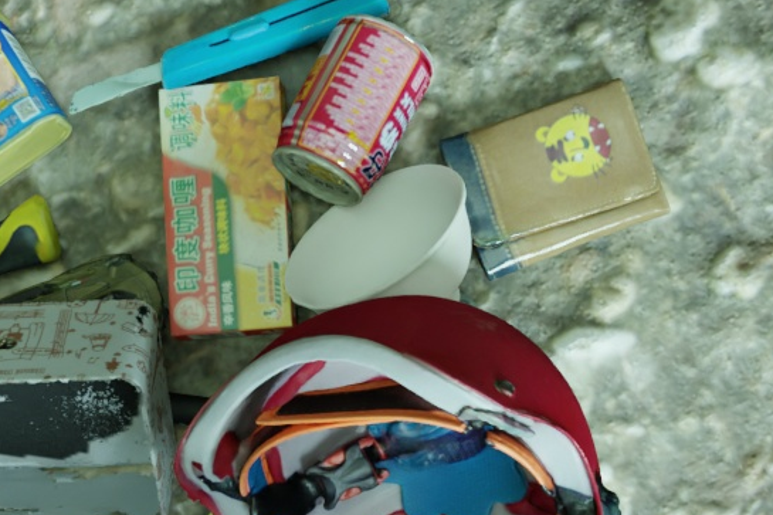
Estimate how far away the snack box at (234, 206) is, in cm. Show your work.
Opposite edges: (219, 81), (232, 333)
Actual size ≈ 15.6 cm
Size in pixels = √((232 − 219)² + (333 − 81)²) = 252 px
Focal length ≈ 1300 px
Depth = focal length × actual size ÷ size in pixels = 1300 × 15.6 ÷ 252 = 80.5 cm
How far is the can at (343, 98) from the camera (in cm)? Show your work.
Opposite edges: (395, 25), (305, 193)
Actual size ≈ 11.2 cm
Size in pixels = √((395 − 305)² + (193 − 25)²) = 191 px
Depth = focal length × actual size ÷ size in pixels = 1300 × 11.2 ÷ 191 = 76.2 cm
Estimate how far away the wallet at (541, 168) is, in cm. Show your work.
Opposite edges: (468, 211), (647, 147)
Actual size ≈ 11.3 cm
Size in pixels = √((647 − 468)² + (211 − 147)²) = 190 px
Depth = focal length × actual size ÷ size in pixels = 1300 × 11.3 ÷ 190 = 77.3 cm
